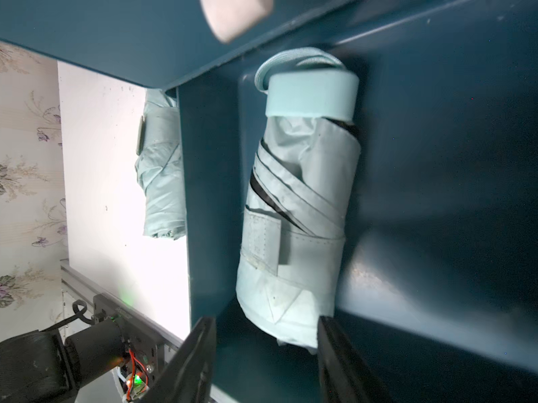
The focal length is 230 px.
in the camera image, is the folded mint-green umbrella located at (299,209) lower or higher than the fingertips Higher
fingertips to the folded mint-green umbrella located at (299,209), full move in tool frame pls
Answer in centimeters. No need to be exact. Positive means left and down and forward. [-2, -3, 5]
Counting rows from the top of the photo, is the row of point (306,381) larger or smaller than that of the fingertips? Larger
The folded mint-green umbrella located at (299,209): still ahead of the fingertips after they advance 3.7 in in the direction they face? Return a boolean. False
